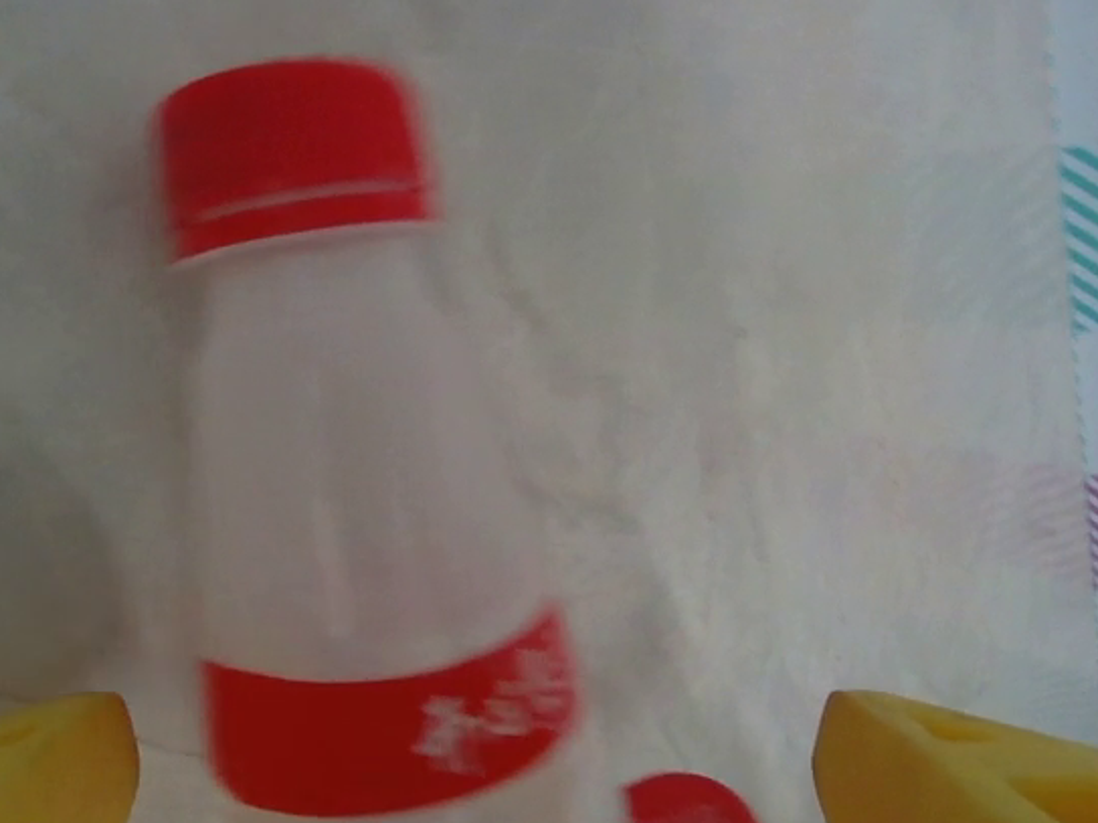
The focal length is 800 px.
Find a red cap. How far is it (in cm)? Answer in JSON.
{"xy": [273, 148], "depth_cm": 9.2}
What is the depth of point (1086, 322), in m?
0.344
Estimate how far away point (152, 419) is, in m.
0.101
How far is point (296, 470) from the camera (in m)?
0.099
